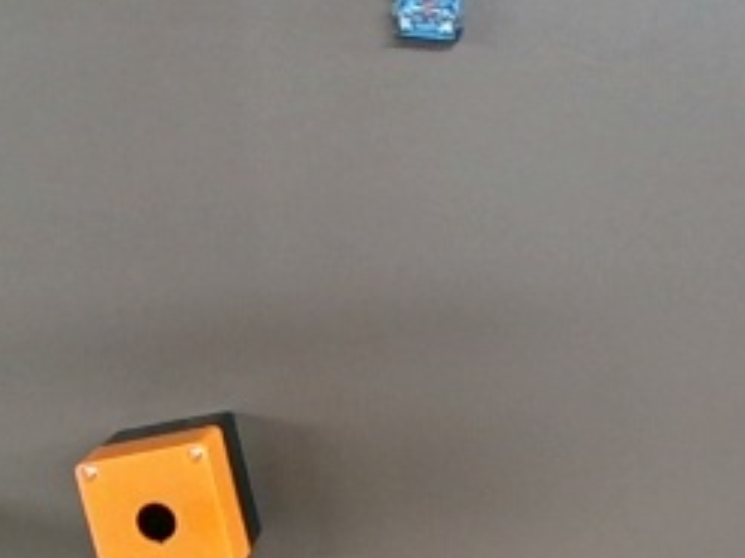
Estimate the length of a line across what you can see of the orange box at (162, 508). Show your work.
Real span ≈ 8.5 cm
Endpoints: (89, 523), (248, 491)
Apparent span = √((248 − 89)² + (523 − 491)²) = 162 px
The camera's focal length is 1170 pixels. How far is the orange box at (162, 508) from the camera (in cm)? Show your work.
Depth = focal length × real span / apparent span = 1170 × 8.5 / 162 = 61.4 cm
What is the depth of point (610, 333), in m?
0.67
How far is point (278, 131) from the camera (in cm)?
65.1
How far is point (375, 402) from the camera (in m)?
0.68
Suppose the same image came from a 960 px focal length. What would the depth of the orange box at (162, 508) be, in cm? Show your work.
Depth = focal length × real span / apparent span = 960 × 8.5 / 162 = 50.4 cm
